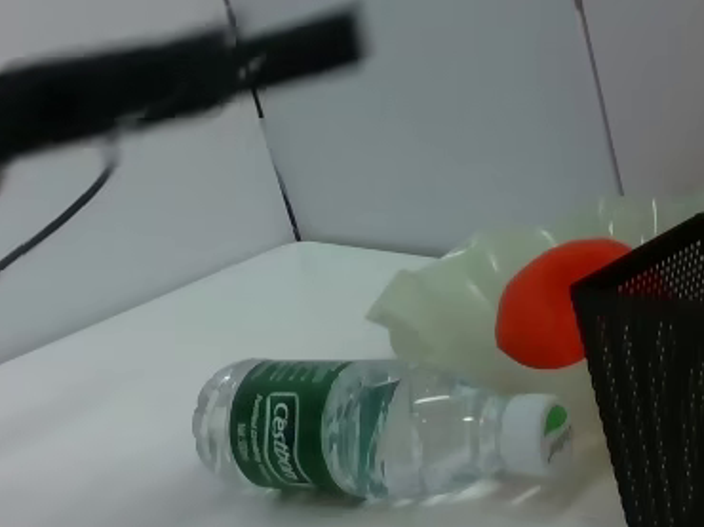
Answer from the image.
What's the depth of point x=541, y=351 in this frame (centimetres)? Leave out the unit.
53.1

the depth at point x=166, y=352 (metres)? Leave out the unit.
0.819

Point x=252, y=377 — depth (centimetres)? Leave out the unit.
53.5

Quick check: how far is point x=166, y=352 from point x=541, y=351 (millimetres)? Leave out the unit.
362

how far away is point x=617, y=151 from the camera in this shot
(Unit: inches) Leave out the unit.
26.3

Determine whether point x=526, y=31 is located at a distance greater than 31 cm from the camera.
yes

